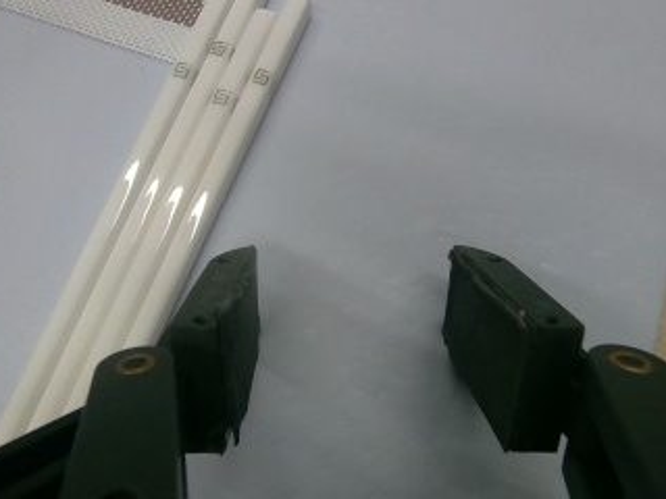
(1) Work out how far the bare blue cloth at x=515, y=125 is from the camera's viewpoint.
[A] 0.063 meters
[B] 0.129 meters
[C] 0.031 meters
[D] 0.265 meters
Solution: B
(2) Find the distance between the point at x=300, y=406 and the point at x=331, y=123.
[A] 0.048 meters
[B] 0.030 meters
[C] 0.076 meters
Solution: C
(3) Which is the far one, the point at x=383, y=113 or the point at x=252, y=319?
[A] the point at x=383, y=113
[B] the point at x=252, y=319
Solution: A
(4) Estimate the distance that separates the point at x=444, y=441 and the bare blue cloth at x=515, y=125.
[A] 0.026 meters
[B] 0.087 meters
[C] 0.158 meters
[D] 0.047 meters
Solution: B
(5) Would you say the point at x=300, y=406 is behind the point at x=331, y=123, depth-wise, from the camera's view?
[A] Yes
[B] No
Solution: B
